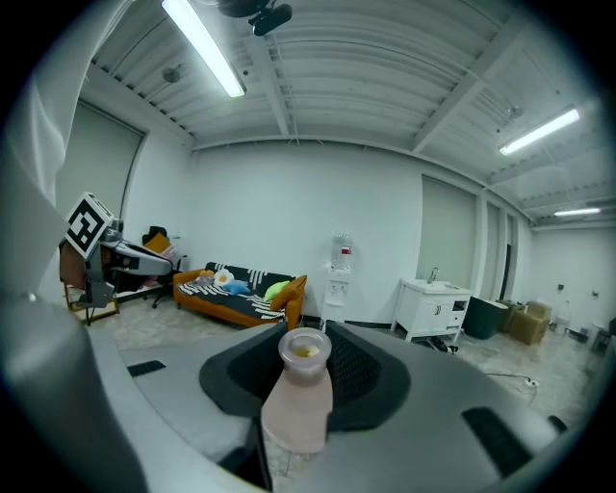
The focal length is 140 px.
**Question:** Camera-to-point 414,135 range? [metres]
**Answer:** 1.60 metres

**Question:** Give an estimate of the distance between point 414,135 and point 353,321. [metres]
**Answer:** 3.04 metres

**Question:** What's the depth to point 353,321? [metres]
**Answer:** 2.02 metres

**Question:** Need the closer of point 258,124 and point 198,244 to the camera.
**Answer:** point 258,124

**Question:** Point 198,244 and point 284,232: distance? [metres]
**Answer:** 1.56 metres

